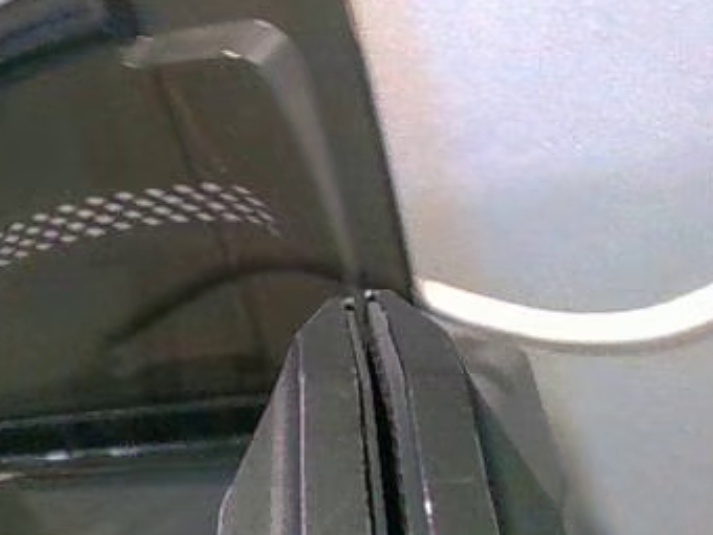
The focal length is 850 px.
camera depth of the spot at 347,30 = 43.2 cm
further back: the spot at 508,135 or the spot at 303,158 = The spot at 508,135
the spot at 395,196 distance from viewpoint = 45.2 cm
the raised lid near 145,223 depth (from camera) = 51.2 cm
